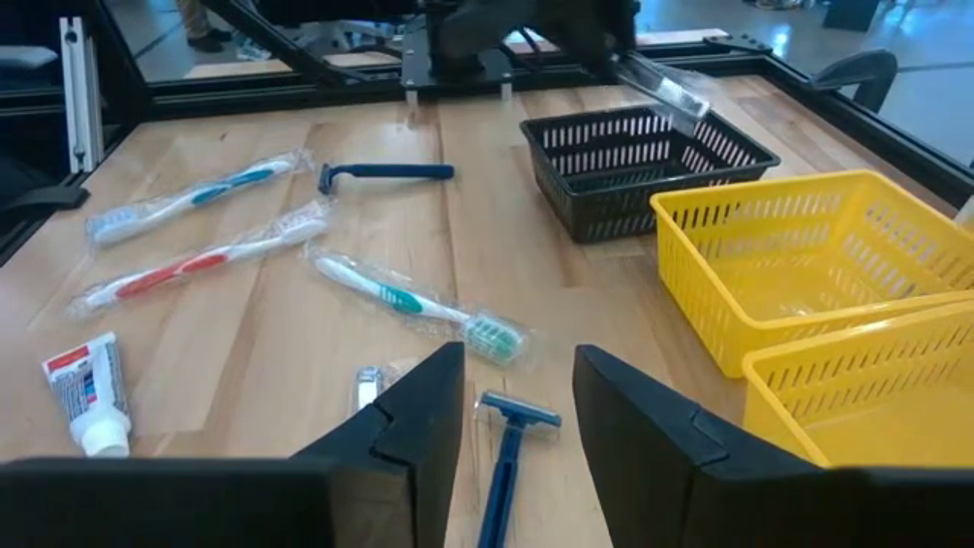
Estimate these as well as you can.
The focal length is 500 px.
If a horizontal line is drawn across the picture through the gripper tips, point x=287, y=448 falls below it.
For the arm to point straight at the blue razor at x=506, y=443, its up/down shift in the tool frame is 11 cm down.
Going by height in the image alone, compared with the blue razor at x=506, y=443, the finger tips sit higher.
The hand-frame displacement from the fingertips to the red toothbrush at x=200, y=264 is 21 cm to the left, 6 cm down and 23 cm forward.
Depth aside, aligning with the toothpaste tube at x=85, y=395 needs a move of 21 cm to the left and 9 cm down.
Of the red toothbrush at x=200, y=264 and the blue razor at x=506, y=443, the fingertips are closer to the blue razor.
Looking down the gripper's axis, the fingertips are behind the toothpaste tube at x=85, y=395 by 12 cm.
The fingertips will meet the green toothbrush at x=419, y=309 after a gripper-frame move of 5 cm to the left, 7 cm down and 18 cm forward.
